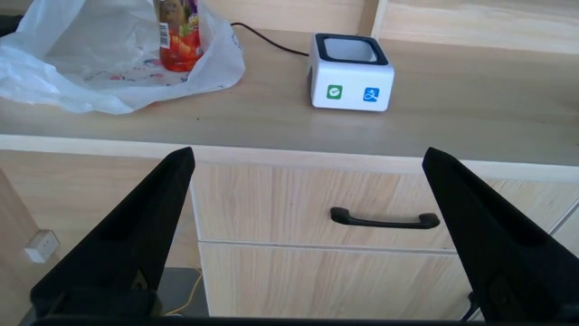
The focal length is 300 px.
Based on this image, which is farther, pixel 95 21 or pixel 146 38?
pixel 146 38

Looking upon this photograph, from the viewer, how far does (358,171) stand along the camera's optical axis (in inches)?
12.78

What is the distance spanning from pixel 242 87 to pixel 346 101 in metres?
0.151

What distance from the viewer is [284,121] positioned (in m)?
0.351

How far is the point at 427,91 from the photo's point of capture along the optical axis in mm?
471

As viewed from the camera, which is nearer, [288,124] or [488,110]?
[288,124]

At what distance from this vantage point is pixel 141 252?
0.079 m

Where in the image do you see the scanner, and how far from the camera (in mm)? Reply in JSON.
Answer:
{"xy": [351, 71], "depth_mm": 357}

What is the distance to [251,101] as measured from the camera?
1.268 ft

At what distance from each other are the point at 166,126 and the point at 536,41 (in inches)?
34.78

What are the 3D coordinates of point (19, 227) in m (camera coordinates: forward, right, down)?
(1.005, -0.926, 0.189)

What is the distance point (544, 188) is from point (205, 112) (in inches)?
15.86

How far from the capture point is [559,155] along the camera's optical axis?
34.1 cm

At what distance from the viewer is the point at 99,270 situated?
68mm

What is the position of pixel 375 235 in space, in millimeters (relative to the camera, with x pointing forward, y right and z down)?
(390, 110, 85)

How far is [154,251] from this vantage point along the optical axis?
0.088 meters

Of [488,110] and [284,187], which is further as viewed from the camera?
[488,110]

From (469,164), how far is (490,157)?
29 millimetres
